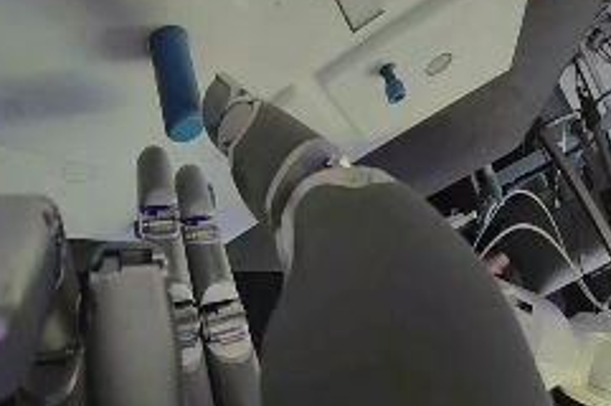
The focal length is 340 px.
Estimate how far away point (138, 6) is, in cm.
12.1
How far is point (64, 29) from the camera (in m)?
0.113
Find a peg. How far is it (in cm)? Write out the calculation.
Position in the image: (176, 79)
Opposite edges: (165, 25), (187, 140)
Span in pixels = sqrt((187 - 165)**2 + (140 - 25)**2) = 117 px
Real span ~ 4.5 cm
Distance from the camera = focal length * real span / span in pixels = 340 * 4.5 / 117 = 13.1 cm
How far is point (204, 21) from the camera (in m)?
0.143
